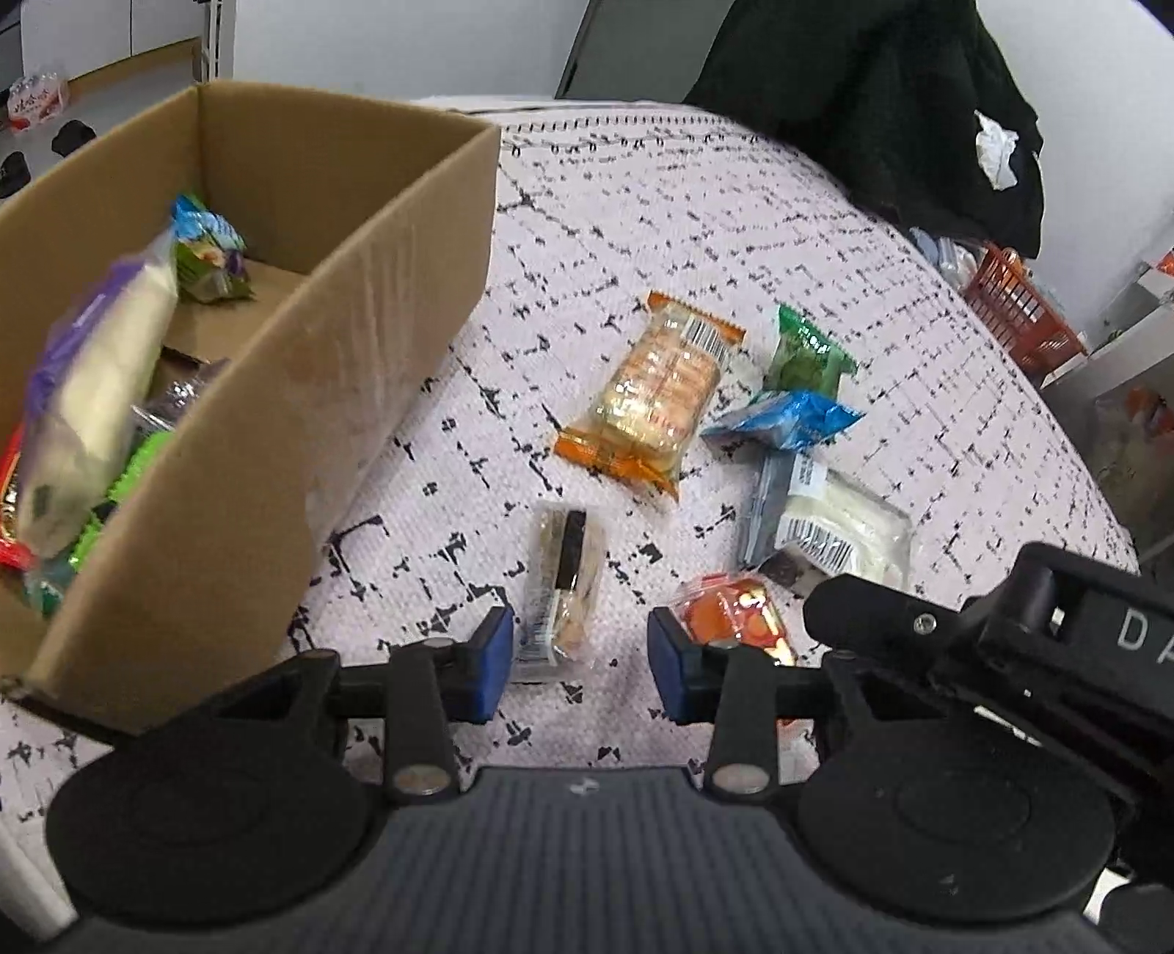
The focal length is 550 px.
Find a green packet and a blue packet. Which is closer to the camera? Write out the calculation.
Green packet: at (808, 362), depth ≈ 23.8 cm
Blue packet: at (780, 419), depth ≈ 20.1 cm
Compare the depths: 20.1 < 23.8
Answer: blue packet
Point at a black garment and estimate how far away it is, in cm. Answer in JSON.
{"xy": [878, 87], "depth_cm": 35.6}
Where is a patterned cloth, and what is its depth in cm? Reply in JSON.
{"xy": [617, 203], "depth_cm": 31.4}
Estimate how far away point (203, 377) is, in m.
0.14
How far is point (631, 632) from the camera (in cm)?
17.5
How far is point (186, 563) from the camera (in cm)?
7.6
